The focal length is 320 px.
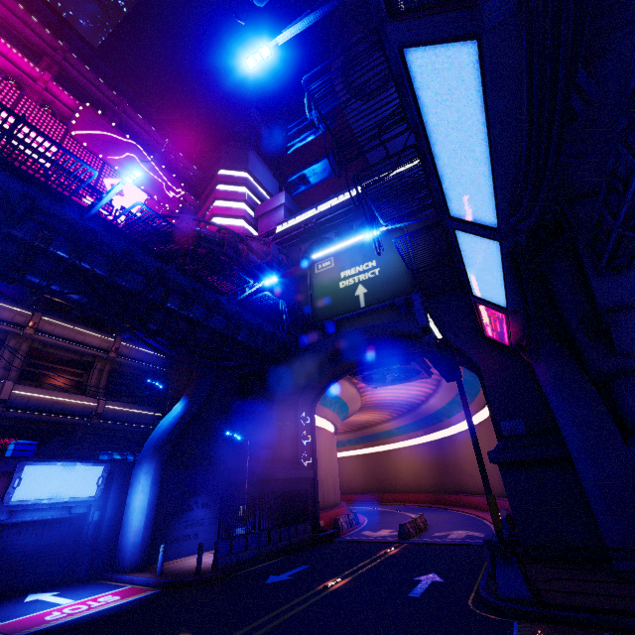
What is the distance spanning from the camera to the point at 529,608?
26.1 feet

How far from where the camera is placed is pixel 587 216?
1238cm

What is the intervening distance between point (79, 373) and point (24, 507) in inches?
415

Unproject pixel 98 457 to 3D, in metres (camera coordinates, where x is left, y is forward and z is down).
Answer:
(11.58, 16.81, 7.43)

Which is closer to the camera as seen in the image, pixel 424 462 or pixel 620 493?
pixel 620 493

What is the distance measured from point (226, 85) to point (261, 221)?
32079mm

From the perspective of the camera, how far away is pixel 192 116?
203 ft

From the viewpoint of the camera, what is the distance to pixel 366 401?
127 ft

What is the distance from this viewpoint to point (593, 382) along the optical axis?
13797 millimetres

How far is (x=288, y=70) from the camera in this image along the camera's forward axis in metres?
56.0

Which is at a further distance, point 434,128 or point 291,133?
point 291,133

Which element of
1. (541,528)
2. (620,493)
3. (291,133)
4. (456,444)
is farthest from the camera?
(291,133)

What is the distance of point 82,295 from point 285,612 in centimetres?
1365

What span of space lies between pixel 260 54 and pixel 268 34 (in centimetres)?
5867

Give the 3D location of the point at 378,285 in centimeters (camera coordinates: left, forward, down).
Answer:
(-395, 2058, -209)

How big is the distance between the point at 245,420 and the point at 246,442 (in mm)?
1497

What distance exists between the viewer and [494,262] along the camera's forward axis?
9.52 meters

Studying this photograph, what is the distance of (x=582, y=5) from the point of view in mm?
3943

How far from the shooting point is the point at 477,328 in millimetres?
17078

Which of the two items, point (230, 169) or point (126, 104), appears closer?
point (126, 104)

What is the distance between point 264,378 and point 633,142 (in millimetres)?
21339

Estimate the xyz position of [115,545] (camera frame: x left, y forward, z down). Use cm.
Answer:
(1006, 1581, 1134)

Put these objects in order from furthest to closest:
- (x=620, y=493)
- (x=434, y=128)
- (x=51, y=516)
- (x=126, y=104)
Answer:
(x=126, y=104)
(x=51, y=516)
(x=620, y=493)
(x=434, y=128)
